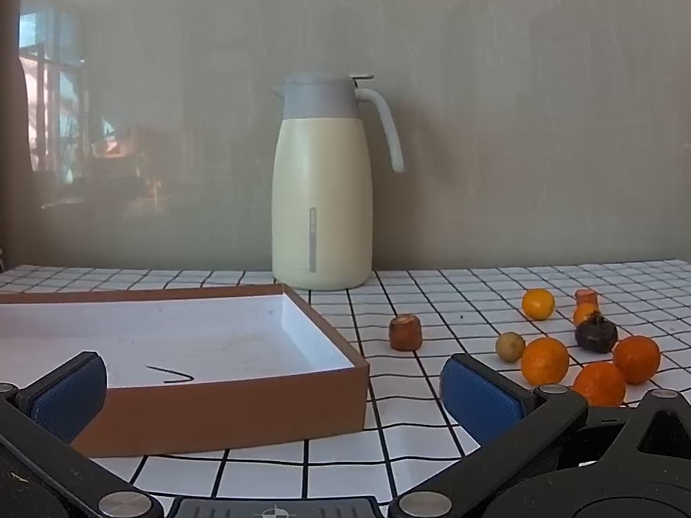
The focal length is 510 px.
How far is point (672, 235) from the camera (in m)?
0.718
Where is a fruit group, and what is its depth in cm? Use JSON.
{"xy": [635, 355], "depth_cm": 31.4}
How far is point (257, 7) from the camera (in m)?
0.733
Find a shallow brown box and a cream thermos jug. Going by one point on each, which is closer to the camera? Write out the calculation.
Shallow brown box: pixel (220, 367), depth ~ 40.7 cm
Cream thermos jug: pixel (323, 167), depth ~ 61.9 cm
Depths: 40.7 < 61.9
Answer: shallow brown box
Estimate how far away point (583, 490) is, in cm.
5.6
